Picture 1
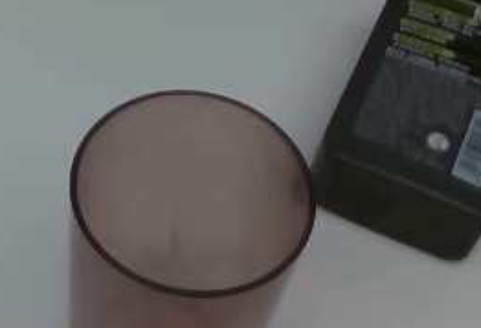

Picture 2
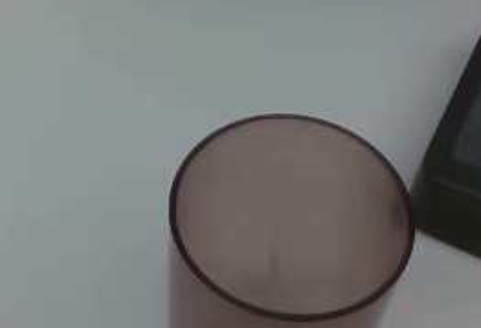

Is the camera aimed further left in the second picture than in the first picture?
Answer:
Yes
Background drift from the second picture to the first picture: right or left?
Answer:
Left
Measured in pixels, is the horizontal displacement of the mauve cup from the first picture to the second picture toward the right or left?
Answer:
Right
